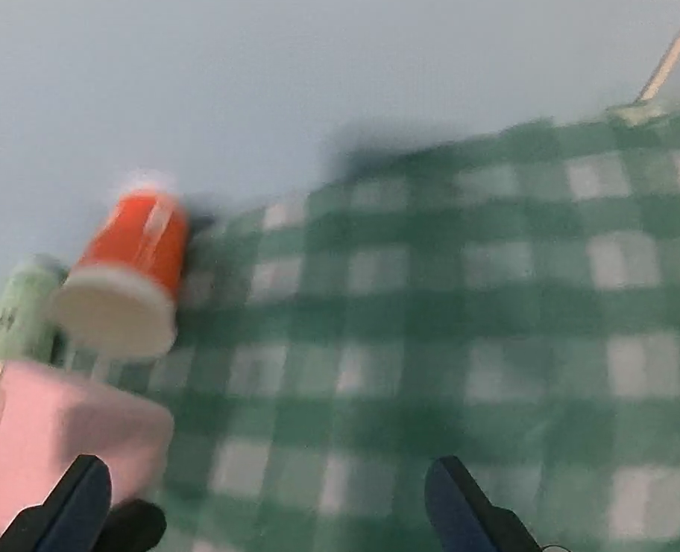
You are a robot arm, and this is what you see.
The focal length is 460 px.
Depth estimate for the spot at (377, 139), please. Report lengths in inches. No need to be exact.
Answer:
11 inches
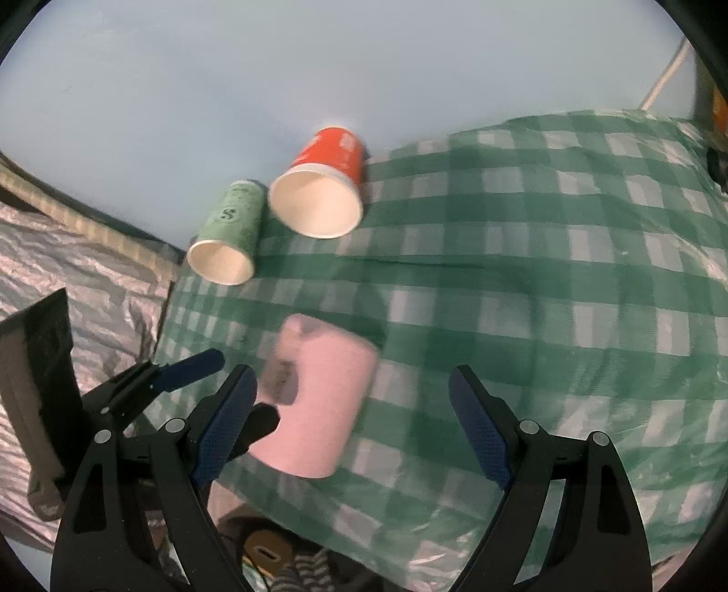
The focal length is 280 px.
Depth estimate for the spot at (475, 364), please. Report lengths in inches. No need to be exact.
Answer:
6 inches
